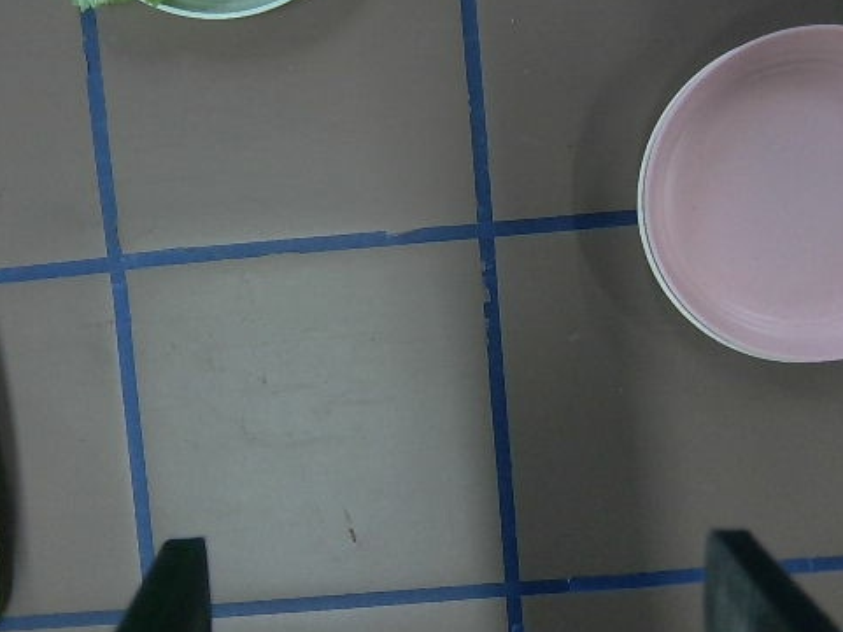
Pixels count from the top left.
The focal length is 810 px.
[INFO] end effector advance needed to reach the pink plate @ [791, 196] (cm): 36
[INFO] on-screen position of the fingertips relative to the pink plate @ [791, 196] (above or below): below
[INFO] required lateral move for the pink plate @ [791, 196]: right
